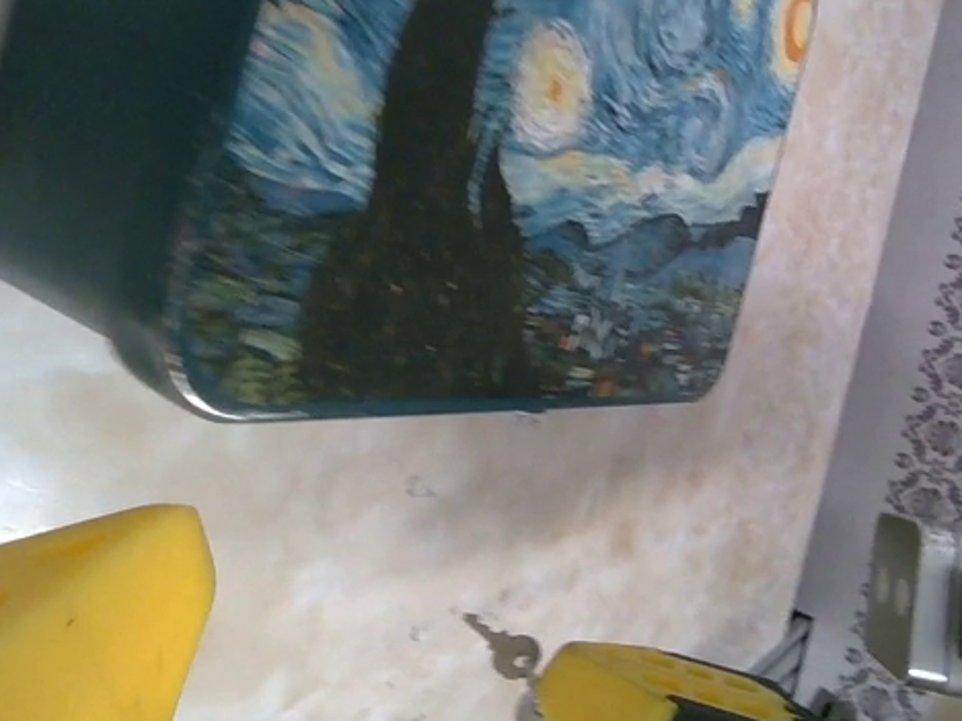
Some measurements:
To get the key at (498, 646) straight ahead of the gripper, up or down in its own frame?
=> Move the gripper down.
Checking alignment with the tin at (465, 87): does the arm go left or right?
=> Left, judging by the image.
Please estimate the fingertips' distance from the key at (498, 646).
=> 9.7 in.
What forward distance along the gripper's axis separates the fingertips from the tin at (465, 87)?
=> I'd say 2.3 in.
